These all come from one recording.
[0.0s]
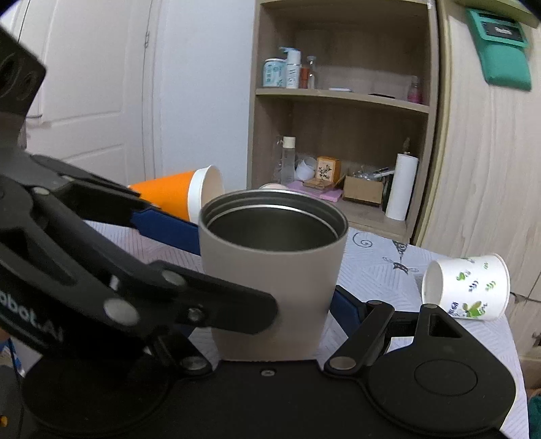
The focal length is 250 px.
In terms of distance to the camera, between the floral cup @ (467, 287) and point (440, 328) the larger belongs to the floral cup @ (467, 287).
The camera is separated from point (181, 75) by 109.5 cm.
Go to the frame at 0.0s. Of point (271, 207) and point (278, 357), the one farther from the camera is point (271, 207).
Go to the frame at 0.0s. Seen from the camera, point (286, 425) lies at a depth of 3.8 cm.
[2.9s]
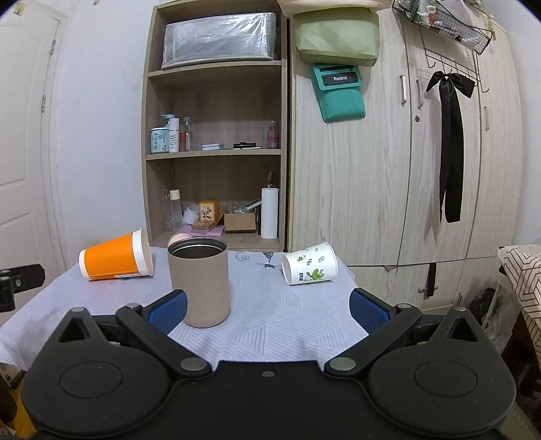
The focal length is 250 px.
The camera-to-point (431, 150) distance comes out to 67.6 cm.
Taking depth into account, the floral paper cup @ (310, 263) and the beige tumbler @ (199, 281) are 19.6 cm apart.
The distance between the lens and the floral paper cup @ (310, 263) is 40.9 cm.
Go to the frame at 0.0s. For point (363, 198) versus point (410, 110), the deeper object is point (363, 198).
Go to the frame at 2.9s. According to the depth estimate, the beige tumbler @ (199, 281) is 28.2 cm from the camera.
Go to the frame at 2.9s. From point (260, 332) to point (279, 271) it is 18.2 cm.
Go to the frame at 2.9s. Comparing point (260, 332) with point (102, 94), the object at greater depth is point (102, 94).
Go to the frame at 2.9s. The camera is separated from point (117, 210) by 117.3 cm.
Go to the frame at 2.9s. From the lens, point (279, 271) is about 47.7 cm away.
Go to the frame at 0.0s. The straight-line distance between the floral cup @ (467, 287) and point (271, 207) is 18.5 cm.
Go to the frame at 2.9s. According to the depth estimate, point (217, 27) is 60.7 cm from the camera.
